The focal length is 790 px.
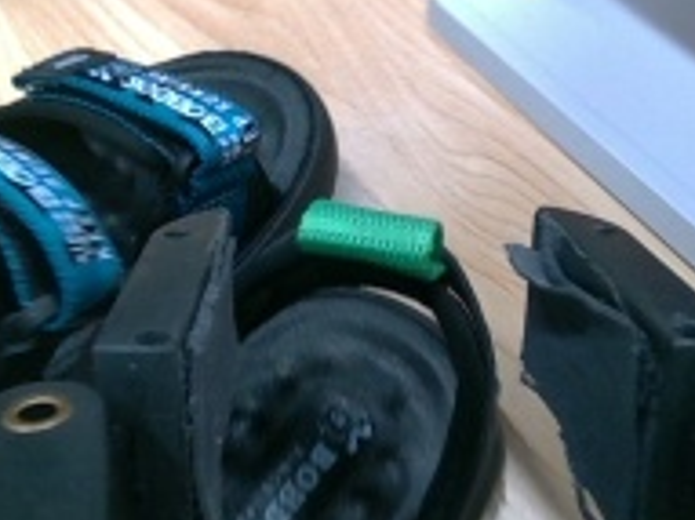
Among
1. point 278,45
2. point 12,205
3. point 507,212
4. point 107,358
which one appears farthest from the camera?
point 278,45

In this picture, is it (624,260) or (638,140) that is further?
(638,140)

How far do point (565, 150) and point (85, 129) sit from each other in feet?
0.498

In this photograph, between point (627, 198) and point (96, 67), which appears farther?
point (627, 198)

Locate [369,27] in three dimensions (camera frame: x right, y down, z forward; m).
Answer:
(0.008, -0.085, 0.284)

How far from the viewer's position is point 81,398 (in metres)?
0.069

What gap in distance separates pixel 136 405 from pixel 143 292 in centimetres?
1.4

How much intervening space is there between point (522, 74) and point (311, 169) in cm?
9.7

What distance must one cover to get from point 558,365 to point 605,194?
0.160 m

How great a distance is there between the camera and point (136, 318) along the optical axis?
3.00 inches

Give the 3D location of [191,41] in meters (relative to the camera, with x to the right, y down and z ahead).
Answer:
(-0.056, -0.078, 0.276)

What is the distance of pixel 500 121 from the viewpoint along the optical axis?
260 millimetres

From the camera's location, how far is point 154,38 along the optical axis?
276 millimetres

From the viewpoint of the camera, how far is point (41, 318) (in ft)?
0.451

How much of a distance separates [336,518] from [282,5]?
20.3cm

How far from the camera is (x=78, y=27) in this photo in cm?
27.8

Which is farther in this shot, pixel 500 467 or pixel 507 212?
pixel 507 212

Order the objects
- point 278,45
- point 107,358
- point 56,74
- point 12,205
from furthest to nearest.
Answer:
point 278,45, point 56,74, point 12,205, point 107,358

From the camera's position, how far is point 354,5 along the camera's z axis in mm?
291

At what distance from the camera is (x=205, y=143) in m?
0.172

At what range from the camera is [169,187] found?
16.9cm

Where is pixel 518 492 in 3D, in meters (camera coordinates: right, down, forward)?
(0.040, 0.054, 0.191)

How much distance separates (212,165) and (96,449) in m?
0.117
